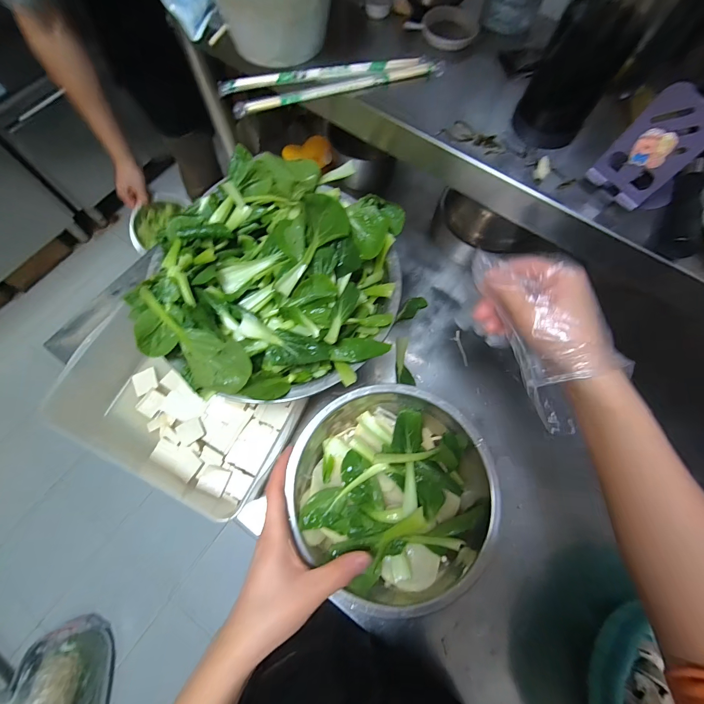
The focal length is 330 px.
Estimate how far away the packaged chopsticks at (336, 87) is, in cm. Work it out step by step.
Opposite edges: (232, 112), (439, 66)
True size ≈ 24.5 cm
Size in the image = √((439 − 232)² + (112 − 66)²) = 212 px
Depth = focal length × true size ÷ size in the image = 330 × 24.5 ÷ 212 = 38.1 cm
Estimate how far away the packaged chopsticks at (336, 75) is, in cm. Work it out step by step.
Opposite edges: (218, 89), (428, 61)
True size ≈ 25.2 cm
Size in the image = √((428 − 218)² + (89 − 61)²) = 212 px
Depth = focal length × true size ÷ size in the image = 330 × 25.2 ÷ 212 = 39.2 cm
